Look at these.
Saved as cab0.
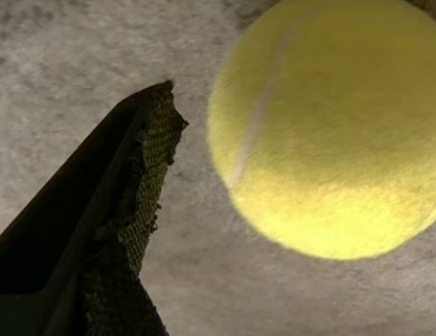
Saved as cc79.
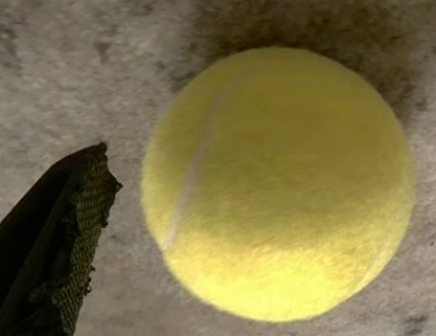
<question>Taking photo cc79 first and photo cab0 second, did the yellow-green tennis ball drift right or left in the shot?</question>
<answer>right</answer>
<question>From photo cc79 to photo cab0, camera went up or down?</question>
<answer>down</answer>
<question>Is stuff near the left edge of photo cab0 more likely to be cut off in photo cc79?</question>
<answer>yes</answer>
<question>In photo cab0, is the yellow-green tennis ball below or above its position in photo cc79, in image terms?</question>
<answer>above</answer>
